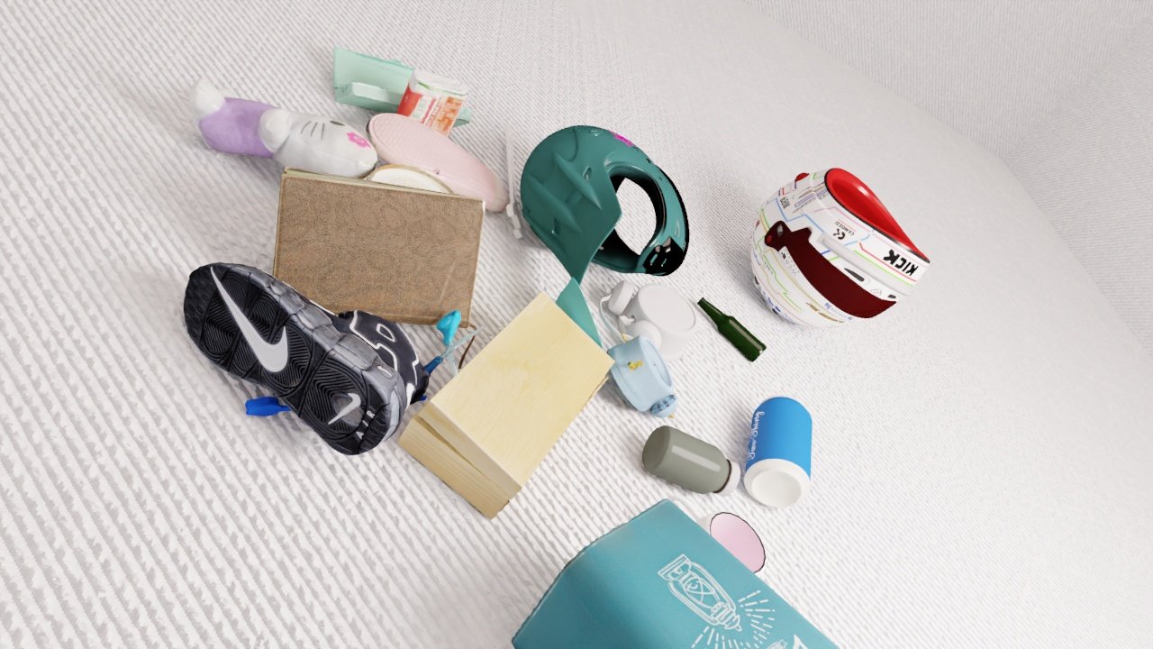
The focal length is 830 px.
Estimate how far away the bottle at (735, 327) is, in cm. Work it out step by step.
Edges: (698, 300), (759, 355)
True size across the line of sight ≈ 12.4 cm
Size in the image = √((759 - 698)² + (355 - 300)²) = 82 px
Depth = focal length × true size / size in the image = 830 × 12.4 / 82 = 125.5 cm
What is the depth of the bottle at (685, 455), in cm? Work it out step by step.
Edges: (644, 444), (737, 485)
True size across the line of sight ≈ 11.8 cm
Size in the image = √((737 - 644)² + (485 - 444)²) = 102 px
Depth = focal length × true size / size in the image = 830 × 11.8 / 102 = 96.0 cm
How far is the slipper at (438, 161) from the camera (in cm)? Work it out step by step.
Edges: (367, 127), (506, 191)
True size across the line of sight ≈ 20.8 cm
Size in the image = √((506 - 367)² + (191 - 127)²) = 153 px
Depth = focal length × true size / size in the image = 830 × 20.8 / 153 = 112.8 cm
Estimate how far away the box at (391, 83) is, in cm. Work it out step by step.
Edges: (333, 76), (470, 110)
True size across the line of sight ≈ 20.4 cm
Size in the image = √((470 - 333)² + (110 - 76)²) = 141 px
Depth = focal length × true size / size in the image = 830 × 20.4 / 141 = 120.1 cm
